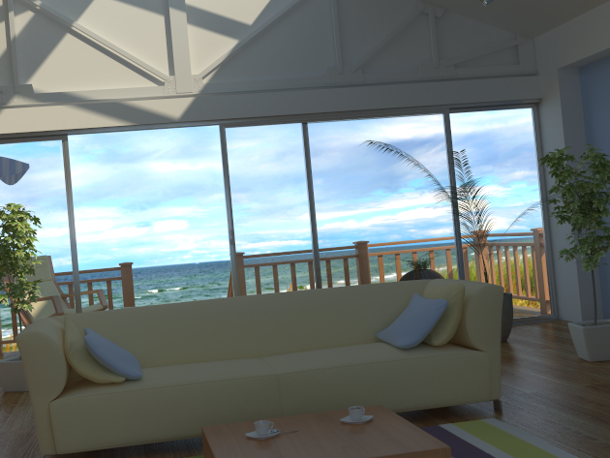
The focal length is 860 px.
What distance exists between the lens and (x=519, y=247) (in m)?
7.88

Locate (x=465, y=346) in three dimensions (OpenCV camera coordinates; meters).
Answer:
(0.85, 0.62, 4.63)

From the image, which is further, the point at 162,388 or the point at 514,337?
the point at 514,337

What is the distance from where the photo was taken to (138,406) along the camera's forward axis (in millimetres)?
4005

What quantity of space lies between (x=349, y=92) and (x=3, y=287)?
3294mm

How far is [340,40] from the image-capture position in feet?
24.7

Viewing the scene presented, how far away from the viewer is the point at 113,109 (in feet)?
23.0

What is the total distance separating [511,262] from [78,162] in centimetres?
783

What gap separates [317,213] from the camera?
744cm

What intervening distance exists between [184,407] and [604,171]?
3228mm

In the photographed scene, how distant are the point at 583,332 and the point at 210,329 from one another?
2457 millimetres

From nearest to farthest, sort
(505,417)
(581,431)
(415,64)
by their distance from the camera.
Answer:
(581,431), (505,417), (415,64)

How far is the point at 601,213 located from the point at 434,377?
196cm

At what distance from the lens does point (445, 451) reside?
9.97ft

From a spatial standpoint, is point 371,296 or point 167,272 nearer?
point 371,296

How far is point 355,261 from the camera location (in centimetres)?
750

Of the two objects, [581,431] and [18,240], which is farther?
[18,240]

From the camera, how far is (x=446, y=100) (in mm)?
7636

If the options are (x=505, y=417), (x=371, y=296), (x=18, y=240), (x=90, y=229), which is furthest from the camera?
(x=90, y=229)

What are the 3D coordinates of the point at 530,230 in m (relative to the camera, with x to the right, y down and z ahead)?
(2.03, 0.02, 7.91)

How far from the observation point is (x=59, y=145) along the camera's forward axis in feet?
23.1

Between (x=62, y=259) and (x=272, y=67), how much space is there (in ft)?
7.95

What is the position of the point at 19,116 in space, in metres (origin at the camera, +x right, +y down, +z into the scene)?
(-2.32, -0.91, 6.86)
